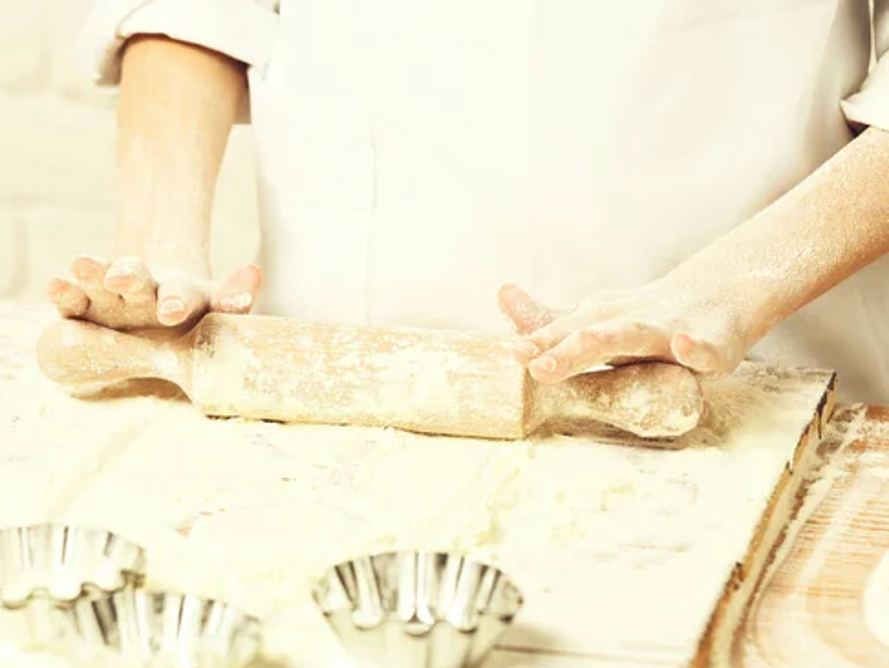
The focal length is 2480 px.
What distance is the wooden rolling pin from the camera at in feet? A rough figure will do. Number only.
5
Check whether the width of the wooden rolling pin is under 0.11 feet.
no
